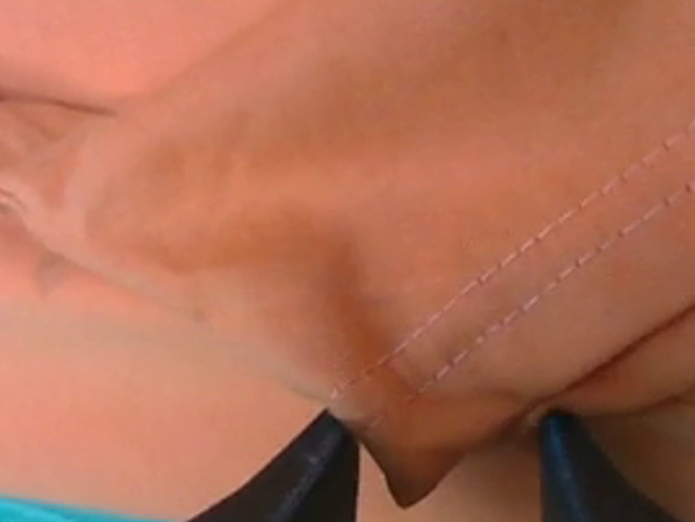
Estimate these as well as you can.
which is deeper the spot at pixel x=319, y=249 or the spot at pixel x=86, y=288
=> The spot at pixel x=86, y=288 is deeper.
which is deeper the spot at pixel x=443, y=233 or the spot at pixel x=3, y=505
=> The spot at pixel x=3, y=505 is deeper.
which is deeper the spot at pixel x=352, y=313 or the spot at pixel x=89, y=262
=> The spot at pixel x=89, y=262 is deeper.
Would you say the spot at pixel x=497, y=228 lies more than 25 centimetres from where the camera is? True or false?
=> false
